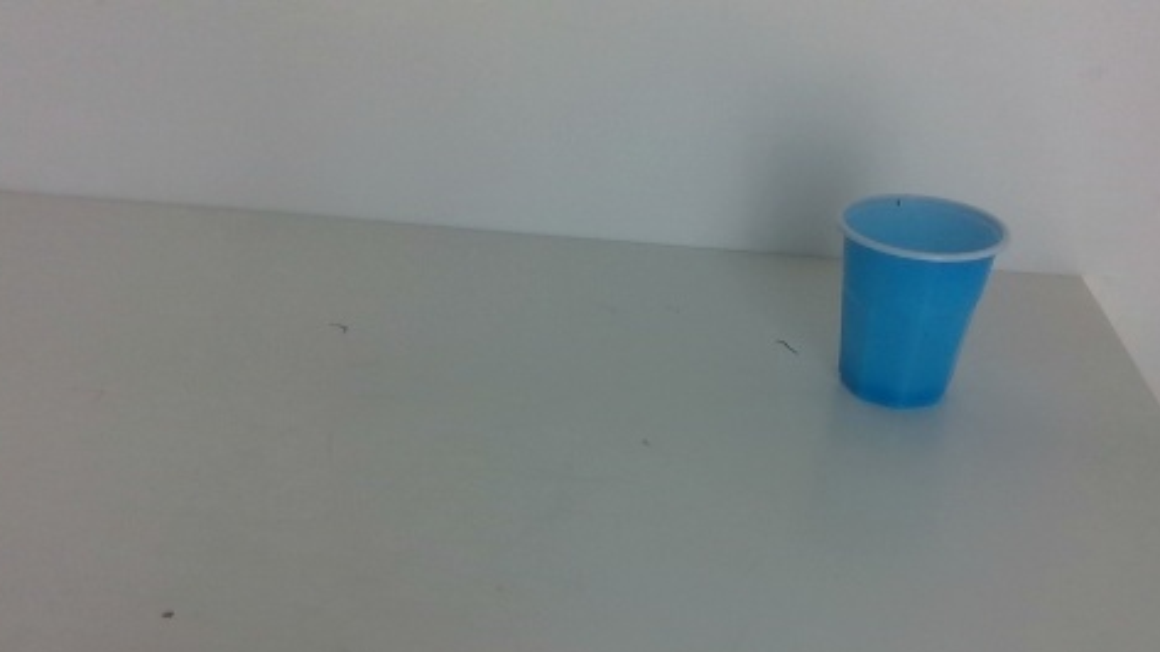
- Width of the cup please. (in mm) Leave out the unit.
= 55
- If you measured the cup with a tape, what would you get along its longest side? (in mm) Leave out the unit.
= 93
